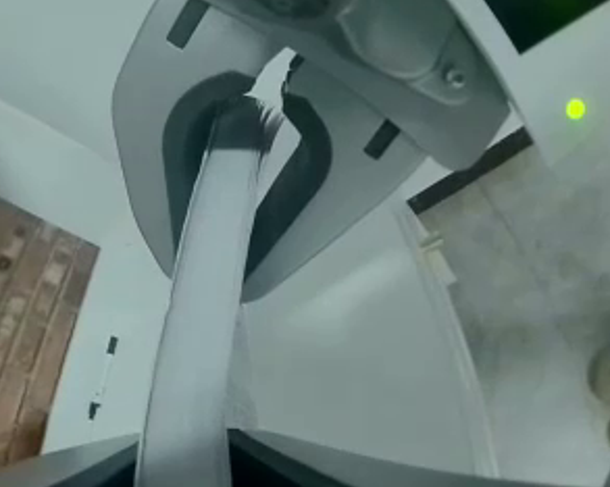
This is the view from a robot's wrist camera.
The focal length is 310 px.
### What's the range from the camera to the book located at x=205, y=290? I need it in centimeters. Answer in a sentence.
The depth of the book located at x=205, y=290 is 9.4 cm.

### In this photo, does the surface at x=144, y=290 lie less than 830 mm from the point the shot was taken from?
Yep.

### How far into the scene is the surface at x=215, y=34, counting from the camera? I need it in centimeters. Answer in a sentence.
The camera sees the surface at x=215, y=34 at a depth of 7.7 cm.

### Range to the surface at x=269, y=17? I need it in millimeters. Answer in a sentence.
The surface at x=269, y=17 is at a depth of 72 mm.

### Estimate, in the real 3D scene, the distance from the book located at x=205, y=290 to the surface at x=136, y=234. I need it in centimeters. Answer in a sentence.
Measured in 3D, the distance from the book located at x=205, y=290 to the surface at x=136, y=234 is 64.8 cm.

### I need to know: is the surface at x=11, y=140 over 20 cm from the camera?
Yep.

